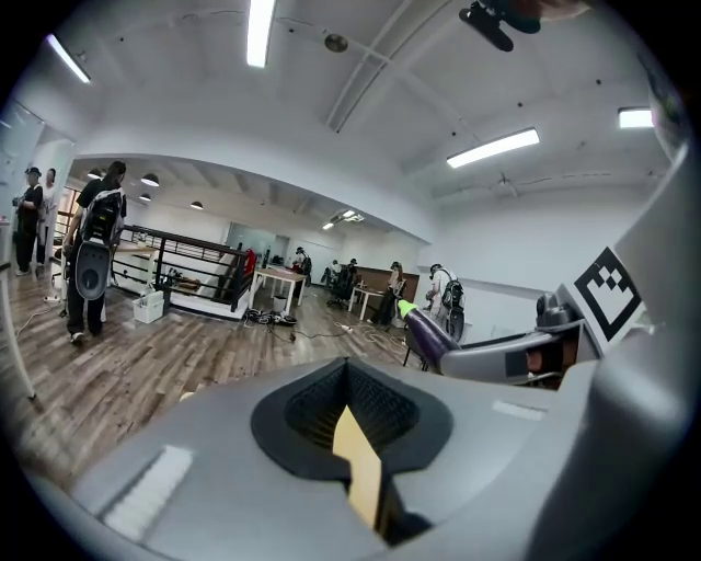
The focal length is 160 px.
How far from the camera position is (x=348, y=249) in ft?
20.99

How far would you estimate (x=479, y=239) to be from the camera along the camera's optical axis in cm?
276.4

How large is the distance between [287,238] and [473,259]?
18.480ft

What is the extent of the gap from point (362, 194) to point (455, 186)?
2.11m

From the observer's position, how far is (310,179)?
2374 millimetres

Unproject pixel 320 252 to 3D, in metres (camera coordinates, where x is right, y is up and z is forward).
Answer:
(-1.018, 0.976, 6.159)

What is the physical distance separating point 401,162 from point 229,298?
418.4cm

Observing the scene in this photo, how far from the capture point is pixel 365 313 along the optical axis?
4.93 m

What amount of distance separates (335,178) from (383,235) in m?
3.59

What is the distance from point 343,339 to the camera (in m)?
2.68

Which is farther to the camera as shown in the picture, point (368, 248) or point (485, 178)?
point (368, 248)

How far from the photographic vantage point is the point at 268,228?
532.4cm

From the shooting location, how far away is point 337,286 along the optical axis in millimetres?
5596

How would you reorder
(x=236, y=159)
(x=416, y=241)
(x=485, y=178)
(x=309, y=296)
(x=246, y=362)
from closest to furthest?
(x=246, y=362), (x=236, y=159), (x=485, y=178), (x=416, y=241), (x=309, y=296)

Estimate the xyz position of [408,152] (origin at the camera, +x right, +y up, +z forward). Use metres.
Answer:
(1.164, 2.411, 2.621)

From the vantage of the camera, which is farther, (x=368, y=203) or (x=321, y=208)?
(x=321, y=208)

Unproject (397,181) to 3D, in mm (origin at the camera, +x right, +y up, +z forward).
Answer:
(1020, 1992, 3033)

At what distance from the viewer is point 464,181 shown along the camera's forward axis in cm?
268.5

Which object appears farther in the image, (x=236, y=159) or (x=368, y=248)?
(x=368, y=248)

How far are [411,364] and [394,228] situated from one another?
8.396 feet

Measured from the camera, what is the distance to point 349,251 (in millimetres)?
6410

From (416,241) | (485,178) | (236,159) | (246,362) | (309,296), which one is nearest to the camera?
(246,362)

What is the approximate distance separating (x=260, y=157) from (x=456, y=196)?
388.7 cm
